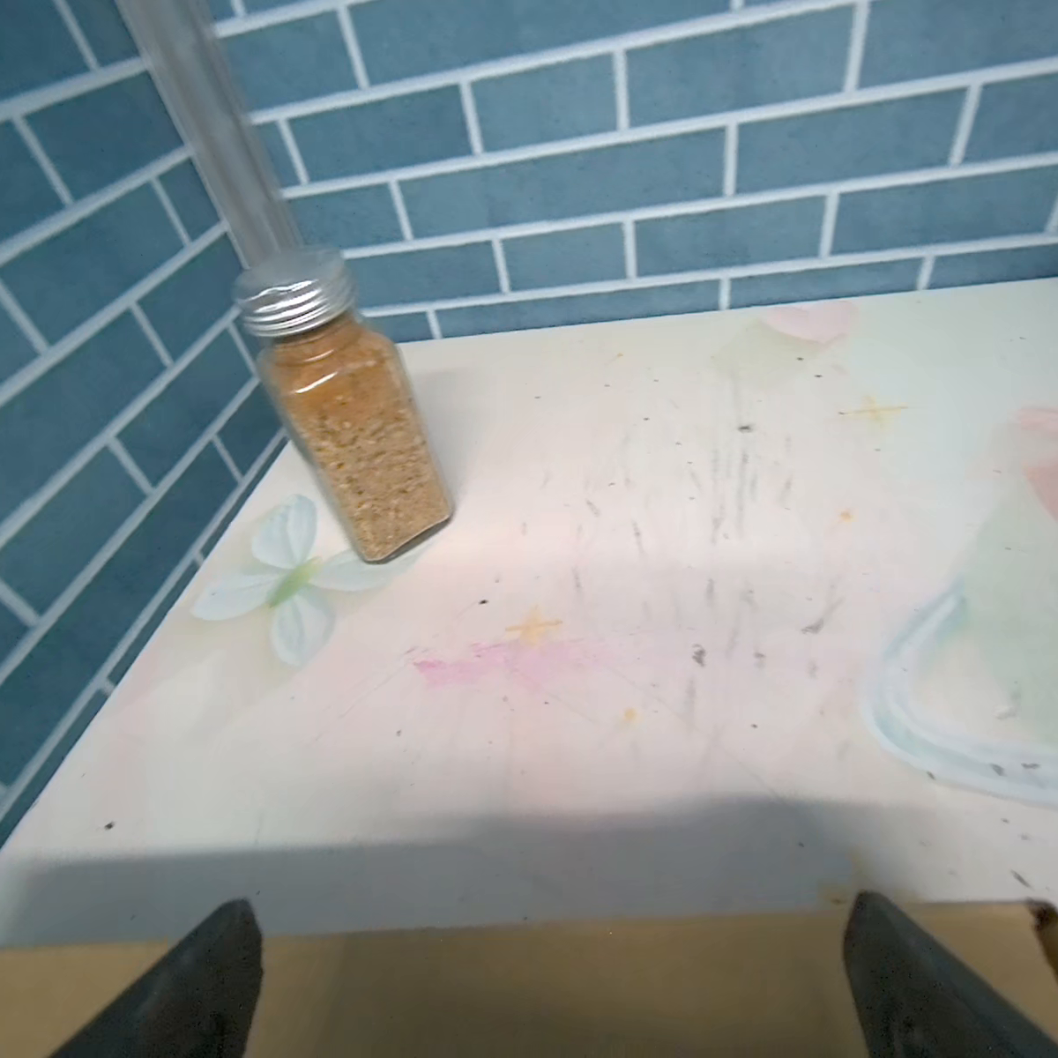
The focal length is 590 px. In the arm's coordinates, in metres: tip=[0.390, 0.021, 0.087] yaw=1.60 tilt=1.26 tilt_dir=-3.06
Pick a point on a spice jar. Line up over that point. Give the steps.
Spice jar: pixel (350, 430)
Going straight down, the gripper lands at: (563, 973)
Gap right in the image ~ -0.080 m
Gap up in the image ~ 0.177 m
Image right, in the arm's axes = (cos(yaw), sin(yaw)) = (cos(1.60), sin(1.60)) = (-0.029, 1.000)
Image up, in the arm's axes = (-sin(yaw), cos(yaw)) = (-1.000, -0.029)
Move = gap right * image right + gap up * image up = -0.080 * (-0.029, 1.000) + 0.177 * (-1.000, -0.029) = (-0.175, -0.085) m
Target = tip + move = (0.390, 0.021) + (-0.175, -0.085) = (0.215, -0.064) m
Length of the move = sqrt((-0.175)**2 + (-0.085)**2) = 0.195 m
Lined up already (within 0.02 m)? 0.195 >= 0.02, so no
